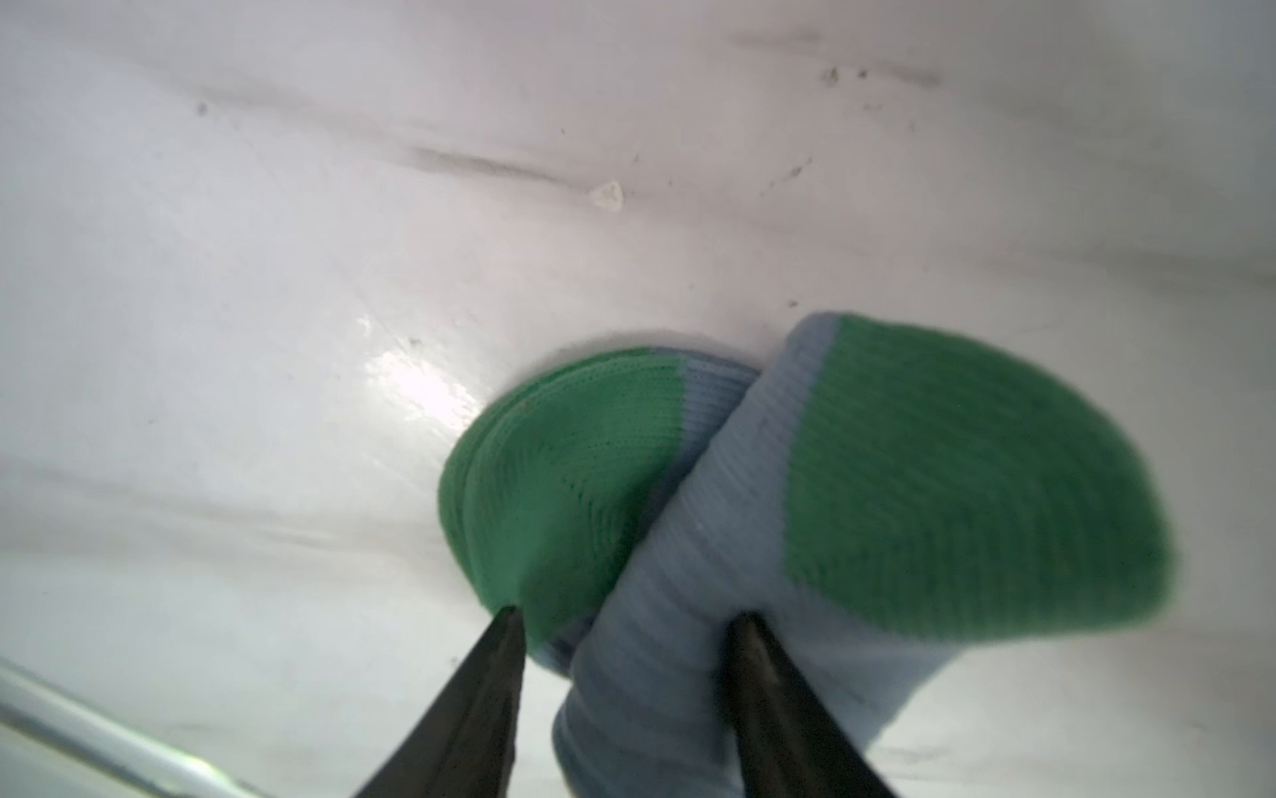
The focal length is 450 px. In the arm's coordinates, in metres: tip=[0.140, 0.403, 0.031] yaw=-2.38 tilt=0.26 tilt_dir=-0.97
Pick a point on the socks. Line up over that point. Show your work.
Socks: pixel (690, 566)
Spot straight below the gripper: (616, 632)
Offset right in the picture ≈ 0.014 m
Offset up in the picture ≈ 0.019 m
Picture right, in the arm's axes = (cos(yaw), sin(yaw)) = (cos(-2.38), sin(-2.38)) = (-0.724, -0.690)
Picture up, in the arm's axes = (-sin(yaw), cos(yaw)) = (0.690, -0.724)
Move = offset right × picture right + offset up × picture up = 0.014 × (-0.724, -0.690) + 0.019 × (0.690, -0.724) = (0.003, -0.023) m
Target = tip + move = (0.140, 0.403) + (0.003, -0.023) = (0.143, 0.380) m
Length of the move = √(0.003² + (-0.023)²) = 0.023 m
Lined up to begin with (within 0.02 m)? 0.023 ≥ 0.02, so no
